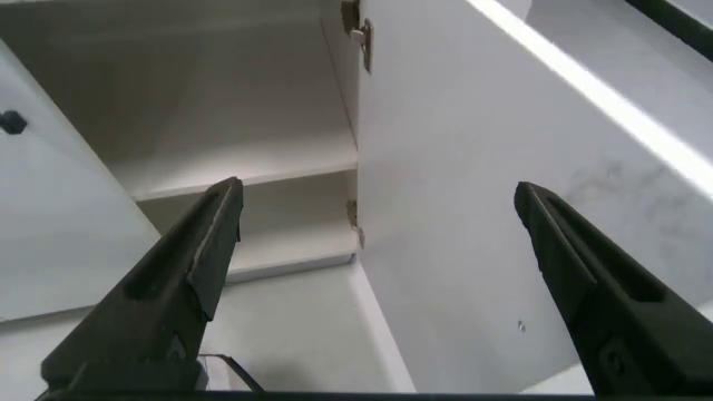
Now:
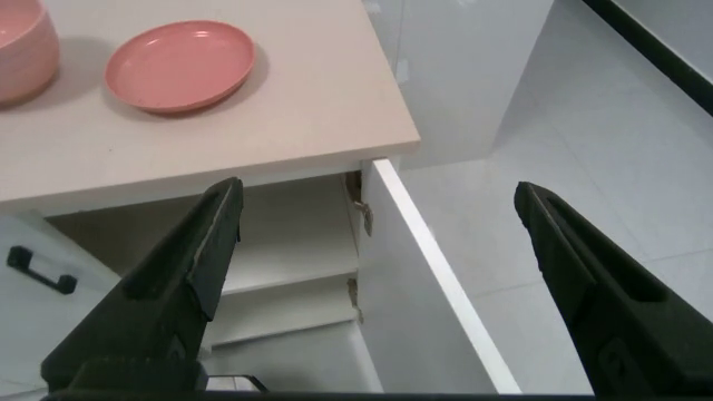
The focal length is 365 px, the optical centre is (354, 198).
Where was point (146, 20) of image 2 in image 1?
out of view
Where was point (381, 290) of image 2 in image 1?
[384, 155]
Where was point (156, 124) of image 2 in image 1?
out of view
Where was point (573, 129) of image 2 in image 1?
hidden
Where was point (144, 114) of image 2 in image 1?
out of view
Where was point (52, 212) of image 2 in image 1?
out of view
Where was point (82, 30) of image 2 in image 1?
out of view
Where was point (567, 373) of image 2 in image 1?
hidden
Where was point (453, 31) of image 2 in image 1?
out of view
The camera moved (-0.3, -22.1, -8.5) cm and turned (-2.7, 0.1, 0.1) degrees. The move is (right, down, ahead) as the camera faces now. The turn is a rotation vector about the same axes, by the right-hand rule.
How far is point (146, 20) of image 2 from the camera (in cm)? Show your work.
Match in image 1: out of view, so can't triangulate
Depth ≈ 51.3 cm
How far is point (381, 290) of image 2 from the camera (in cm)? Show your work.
Match in image 1: (384, 155)
Lens distortion: small
Corrected for the turn = (384, 155) rotated by (2.7, -0.1, -0.1) degrees = (383, 137)
Shift in y = 137 - 290 = -153 px
Pixels from centre = 137 - 198 = -61 px
Depth = (focal length × move down - pixels from centre × move ahead) / shift = (365 × (-22.1) - (-61) × (-8.5)) / (-153) = (-8066.5 - 518.5) / (-153) = -8585 / (-153) = 56.1 cm
